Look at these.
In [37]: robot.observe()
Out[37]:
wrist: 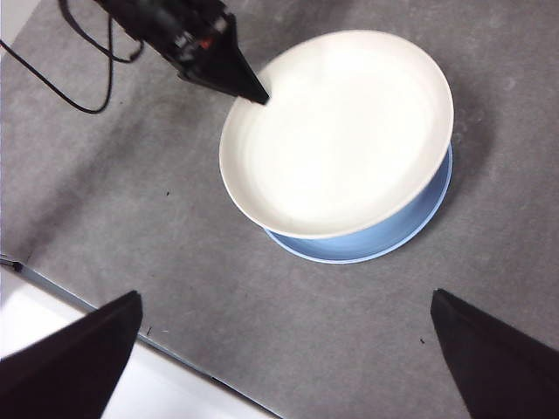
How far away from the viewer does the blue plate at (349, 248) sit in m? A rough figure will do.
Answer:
0.37 m
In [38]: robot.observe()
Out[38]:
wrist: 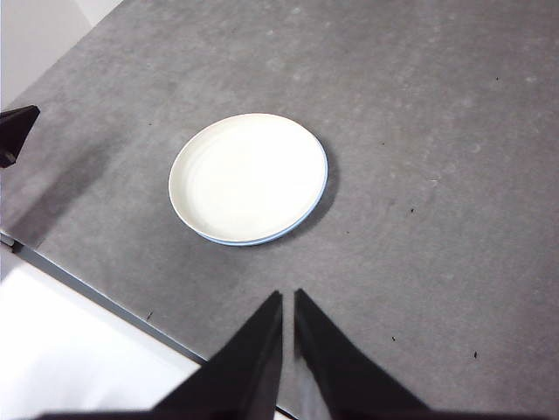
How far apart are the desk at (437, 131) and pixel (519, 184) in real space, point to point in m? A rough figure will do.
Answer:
0.12 m
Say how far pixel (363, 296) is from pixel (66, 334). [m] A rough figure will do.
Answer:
0.35 m
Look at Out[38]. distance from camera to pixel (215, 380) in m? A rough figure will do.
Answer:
0.07 m
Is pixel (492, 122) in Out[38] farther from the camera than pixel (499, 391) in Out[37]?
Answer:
Yes
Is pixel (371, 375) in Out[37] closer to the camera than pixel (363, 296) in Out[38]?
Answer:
Yes
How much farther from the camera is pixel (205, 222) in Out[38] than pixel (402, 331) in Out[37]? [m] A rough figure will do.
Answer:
0.16 m
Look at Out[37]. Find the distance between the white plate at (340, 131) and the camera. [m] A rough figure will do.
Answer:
0.37 m
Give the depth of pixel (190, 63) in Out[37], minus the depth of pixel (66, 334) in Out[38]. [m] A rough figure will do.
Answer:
-0.13 m
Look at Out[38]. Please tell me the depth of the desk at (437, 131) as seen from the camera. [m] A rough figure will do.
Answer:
0.51 m
